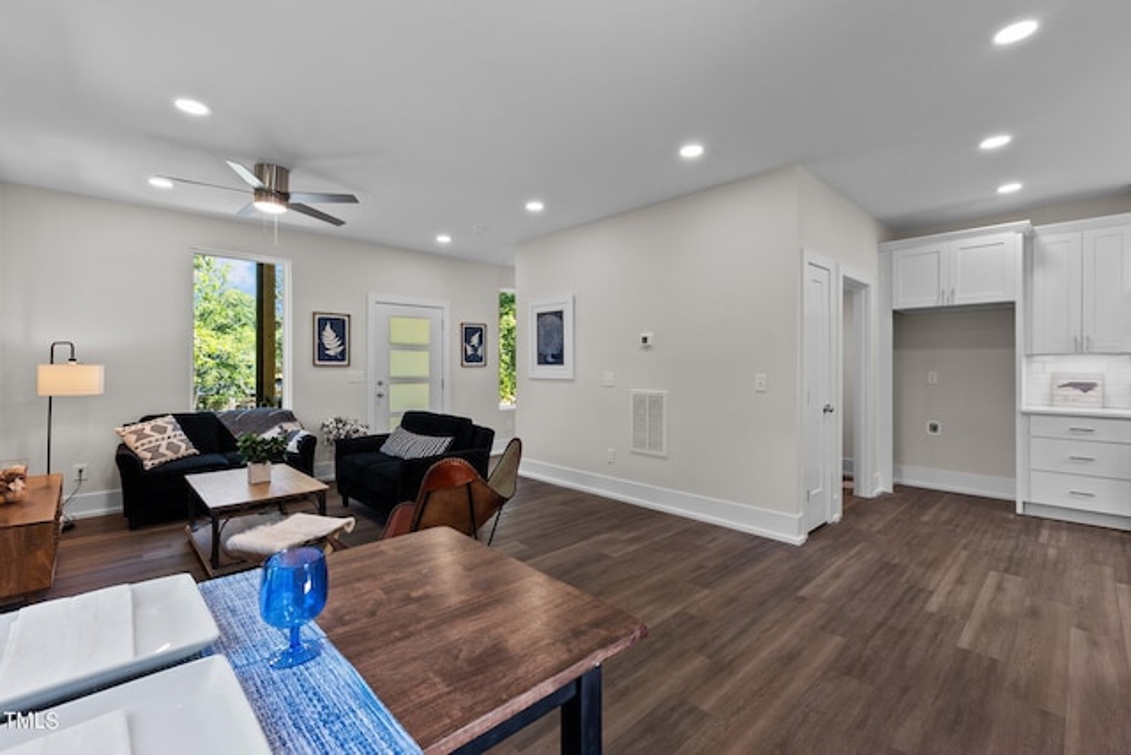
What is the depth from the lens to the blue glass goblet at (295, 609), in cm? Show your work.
Edge pixels: (293, 547), (293, 667)
Physical size across the line of sight ≈ 18.5 cm
Apparent size = 667 − 547 = 120 px
Focal length ≈ 500 px
Depth = focal length × physical size / apparent size = 500 × 18.5 / 120 = 77.1 cm
